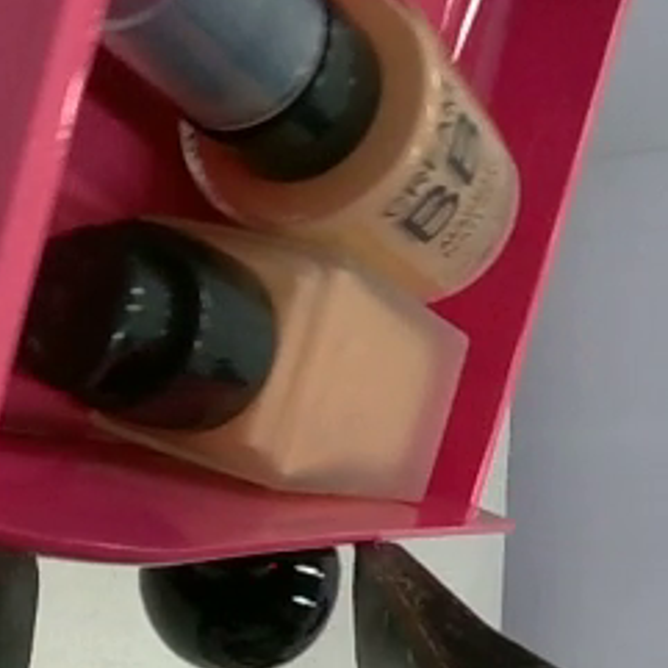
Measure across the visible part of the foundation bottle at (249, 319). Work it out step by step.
Physical span ≈ 3.4 cm
Endpoints: (206, 468), (274, 237)
Span in pixels = √((274 - 206)² + (468 - 237)²) = 241 px
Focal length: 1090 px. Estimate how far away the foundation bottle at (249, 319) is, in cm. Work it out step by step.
Depth = focal length × physical span / span in pixels = 1090 × 3.4 / 241 = 15.4 cm
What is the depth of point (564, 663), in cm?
83.4
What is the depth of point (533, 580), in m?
0.859
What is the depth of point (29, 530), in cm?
10.2
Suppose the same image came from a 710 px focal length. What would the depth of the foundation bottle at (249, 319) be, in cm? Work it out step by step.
Depth = focal length × physical span / span in pixels = 710 × 3.4 / 241 = 10.0 cm
